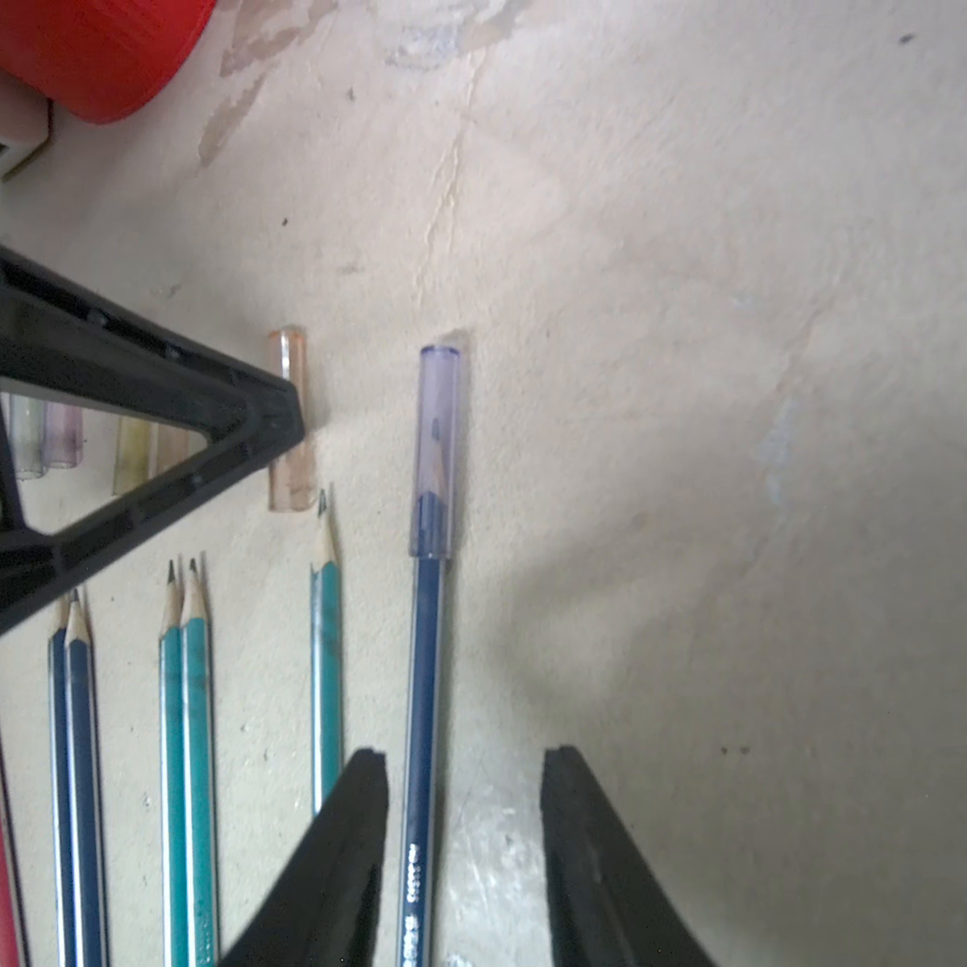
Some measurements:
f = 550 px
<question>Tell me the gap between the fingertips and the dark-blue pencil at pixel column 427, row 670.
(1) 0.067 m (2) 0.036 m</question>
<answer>2</answer>
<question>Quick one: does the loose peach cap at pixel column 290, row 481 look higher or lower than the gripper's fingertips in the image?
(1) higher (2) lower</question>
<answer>1</answer>
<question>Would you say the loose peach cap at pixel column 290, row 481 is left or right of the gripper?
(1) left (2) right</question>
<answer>1</answer>
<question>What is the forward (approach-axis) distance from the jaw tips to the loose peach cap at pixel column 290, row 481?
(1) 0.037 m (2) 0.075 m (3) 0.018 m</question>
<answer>2</answer>
